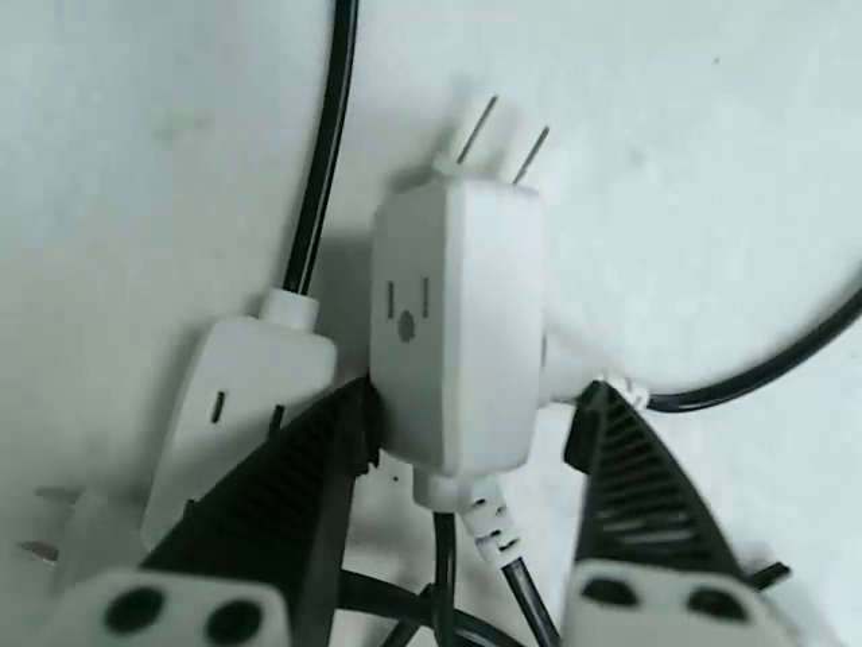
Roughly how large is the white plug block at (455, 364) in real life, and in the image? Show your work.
Actual size ~ 5.9 cm
Edges: (454, 476), (459, 178)
Apparent size = sqrt((459 - 454)**2 + (476 - 178)**2) = 298 px
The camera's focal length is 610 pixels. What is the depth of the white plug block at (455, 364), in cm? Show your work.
Depth = focal length * actual size / apparent size = 610 * 5.9 / 298 = 12.1 cm
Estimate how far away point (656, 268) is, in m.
0.155
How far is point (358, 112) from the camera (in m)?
0.151
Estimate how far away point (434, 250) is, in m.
0.121
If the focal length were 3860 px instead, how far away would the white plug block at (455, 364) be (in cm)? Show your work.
Depth = focal length * actual size / apparent size = 3860 * 5.9 / 298 = 76.4 cm
